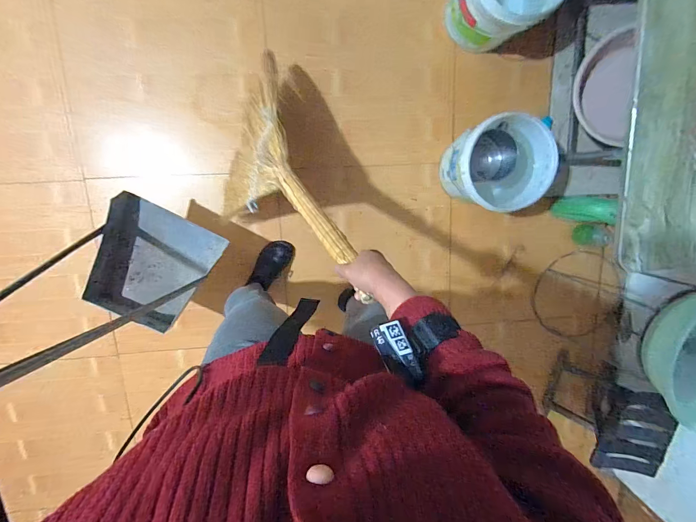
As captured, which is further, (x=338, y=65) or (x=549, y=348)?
(x=549, y=348)

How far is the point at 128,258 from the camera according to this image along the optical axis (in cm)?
95.6

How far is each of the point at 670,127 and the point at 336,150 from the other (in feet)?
2.71

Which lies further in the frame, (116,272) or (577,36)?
(577,36)

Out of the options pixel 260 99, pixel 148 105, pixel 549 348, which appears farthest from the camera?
pixel 549 348

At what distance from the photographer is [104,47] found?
1.01 meters

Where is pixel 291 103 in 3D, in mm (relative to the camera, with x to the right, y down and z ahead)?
(-184, -510, 1085)

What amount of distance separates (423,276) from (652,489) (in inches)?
46.81

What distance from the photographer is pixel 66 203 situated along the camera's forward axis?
111.6 cm

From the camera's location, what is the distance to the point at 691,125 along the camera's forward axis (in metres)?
0.68

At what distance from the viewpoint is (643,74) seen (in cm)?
66.1

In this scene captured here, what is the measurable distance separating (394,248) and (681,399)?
43.07 inches

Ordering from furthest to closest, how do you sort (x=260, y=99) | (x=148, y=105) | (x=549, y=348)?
1. (x=549, y=348)
2. (x=148, y=105)
3. (x=260, y=99)

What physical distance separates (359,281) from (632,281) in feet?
4.51

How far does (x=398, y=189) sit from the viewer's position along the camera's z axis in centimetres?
123.5

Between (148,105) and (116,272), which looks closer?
(116,272)

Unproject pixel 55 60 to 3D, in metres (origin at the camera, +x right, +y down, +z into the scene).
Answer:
(-0.897, -0.614, 1.027)

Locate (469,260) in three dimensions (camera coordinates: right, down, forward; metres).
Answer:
(0.464, -0.003, 1.279)

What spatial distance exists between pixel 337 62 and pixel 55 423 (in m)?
1.77

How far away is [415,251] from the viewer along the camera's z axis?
125.1cm

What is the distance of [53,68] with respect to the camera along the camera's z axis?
1.03 metres

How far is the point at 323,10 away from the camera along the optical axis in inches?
42.39

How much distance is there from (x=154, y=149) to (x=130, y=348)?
73.6cm
